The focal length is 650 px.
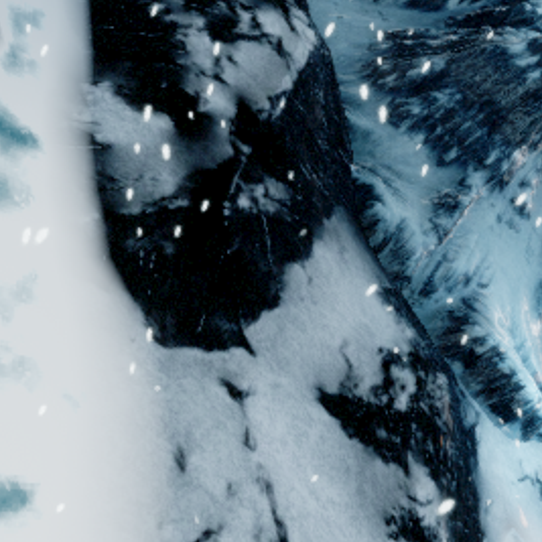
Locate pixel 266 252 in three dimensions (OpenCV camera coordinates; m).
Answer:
(-0.05, -0.17, 6.66)

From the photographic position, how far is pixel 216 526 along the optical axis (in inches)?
200

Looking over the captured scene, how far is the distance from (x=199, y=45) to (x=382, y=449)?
4771mm

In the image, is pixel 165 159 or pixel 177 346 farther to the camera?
pixel 165 159

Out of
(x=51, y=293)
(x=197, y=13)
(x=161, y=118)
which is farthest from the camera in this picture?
(x=197, y=13)

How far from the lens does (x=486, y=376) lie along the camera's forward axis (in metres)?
9.67

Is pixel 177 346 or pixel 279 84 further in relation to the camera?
pixel 279 84

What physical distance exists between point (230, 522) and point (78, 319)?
208cm

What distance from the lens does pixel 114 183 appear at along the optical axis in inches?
239

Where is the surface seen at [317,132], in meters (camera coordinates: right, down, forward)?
(0.57, -1.70, 8.18)

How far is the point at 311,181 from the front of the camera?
7821 millimetres

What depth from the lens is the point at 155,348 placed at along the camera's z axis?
18.4 ft

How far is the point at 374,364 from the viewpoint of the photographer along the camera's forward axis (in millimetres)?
7138

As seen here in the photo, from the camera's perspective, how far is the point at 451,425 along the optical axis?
7.64m

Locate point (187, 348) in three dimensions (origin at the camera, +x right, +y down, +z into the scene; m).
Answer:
(-0.75, 0.70, 5.77)

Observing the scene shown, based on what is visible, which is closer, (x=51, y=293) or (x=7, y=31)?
(x=51, y=293)

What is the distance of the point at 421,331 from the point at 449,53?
4879 millimetres

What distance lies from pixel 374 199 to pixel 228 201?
3.29 m

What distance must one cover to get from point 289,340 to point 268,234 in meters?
1.12

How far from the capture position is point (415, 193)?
1007 cm

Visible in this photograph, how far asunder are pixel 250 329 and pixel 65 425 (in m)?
2.00

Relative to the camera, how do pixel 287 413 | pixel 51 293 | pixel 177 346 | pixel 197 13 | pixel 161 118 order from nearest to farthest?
pixel 51 293
pixel 177 346
pixel 287 413
pixel 161 118
pixel 197 13

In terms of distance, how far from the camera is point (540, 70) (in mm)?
10381
